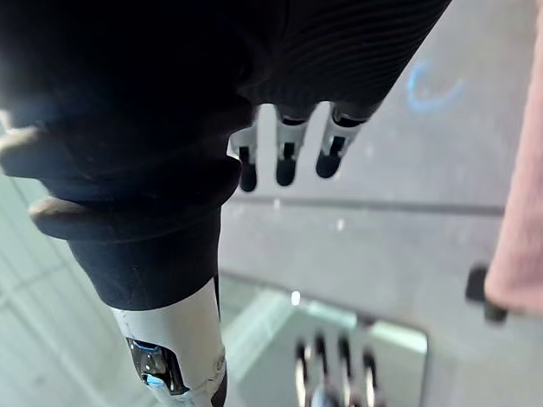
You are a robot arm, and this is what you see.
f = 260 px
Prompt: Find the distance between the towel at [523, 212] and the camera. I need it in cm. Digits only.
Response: 22.1

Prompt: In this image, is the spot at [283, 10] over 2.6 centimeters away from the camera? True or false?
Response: True

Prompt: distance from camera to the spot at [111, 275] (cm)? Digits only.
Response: 6.5

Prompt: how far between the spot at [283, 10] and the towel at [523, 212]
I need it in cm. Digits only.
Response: 27.3

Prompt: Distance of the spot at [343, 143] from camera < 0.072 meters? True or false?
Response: False

